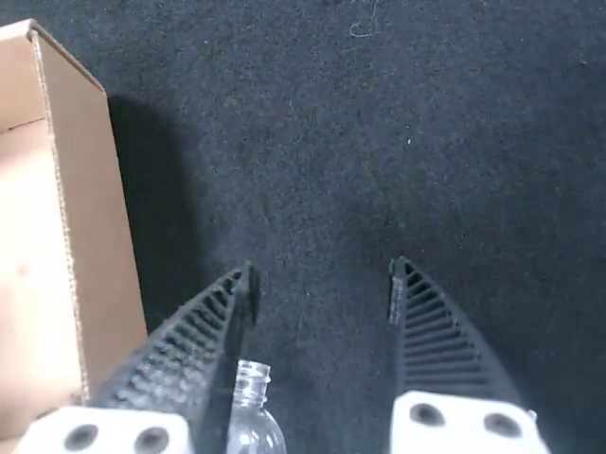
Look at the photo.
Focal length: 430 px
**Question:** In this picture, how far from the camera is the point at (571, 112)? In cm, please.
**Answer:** About 17.5 cm from the camera.

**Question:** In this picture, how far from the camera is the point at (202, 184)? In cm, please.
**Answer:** About 19.2 cm from the camera.

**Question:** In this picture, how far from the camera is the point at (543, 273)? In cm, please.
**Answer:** About 16.4 cm from the camera.

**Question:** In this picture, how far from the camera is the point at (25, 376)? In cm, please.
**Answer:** About 18.5 cm from the camera.

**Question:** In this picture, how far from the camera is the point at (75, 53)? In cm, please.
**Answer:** About 21.9 cm from the camera.

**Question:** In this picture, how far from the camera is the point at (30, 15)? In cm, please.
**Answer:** About 22.8 cm from the camera.

